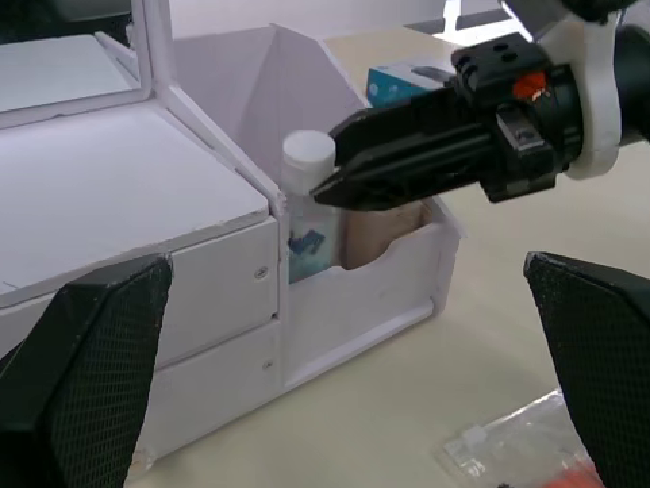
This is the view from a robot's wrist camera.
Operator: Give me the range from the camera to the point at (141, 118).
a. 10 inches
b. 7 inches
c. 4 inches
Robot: a
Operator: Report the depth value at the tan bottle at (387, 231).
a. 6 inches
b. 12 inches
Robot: b
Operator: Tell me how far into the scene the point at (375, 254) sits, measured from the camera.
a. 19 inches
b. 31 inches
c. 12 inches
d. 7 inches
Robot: c
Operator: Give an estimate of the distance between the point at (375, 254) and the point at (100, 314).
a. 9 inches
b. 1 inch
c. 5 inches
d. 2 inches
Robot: a
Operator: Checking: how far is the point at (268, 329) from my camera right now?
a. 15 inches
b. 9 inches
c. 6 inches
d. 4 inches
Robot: b
